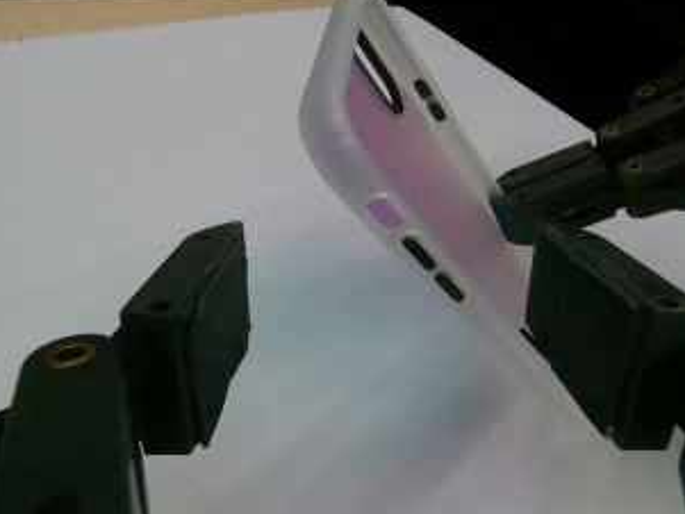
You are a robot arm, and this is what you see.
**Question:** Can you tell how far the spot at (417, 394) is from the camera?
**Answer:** 21.9 cm

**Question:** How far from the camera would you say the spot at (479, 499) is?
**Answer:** 19.4 cm

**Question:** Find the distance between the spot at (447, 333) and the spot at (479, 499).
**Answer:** 7.9 cm

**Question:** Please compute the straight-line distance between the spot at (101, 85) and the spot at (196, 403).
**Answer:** 29.3 cm

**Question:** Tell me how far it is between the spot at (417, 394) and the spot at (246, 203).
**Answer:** 13.5 cm

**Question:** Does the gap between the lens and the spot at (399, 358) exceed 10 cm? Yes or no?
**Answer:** Yes

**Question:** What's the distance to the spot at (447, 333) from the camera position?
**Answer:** 24.7 cm

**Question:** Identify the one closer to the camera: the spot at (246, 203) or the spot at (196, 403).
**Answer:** The spot at (196, 403)

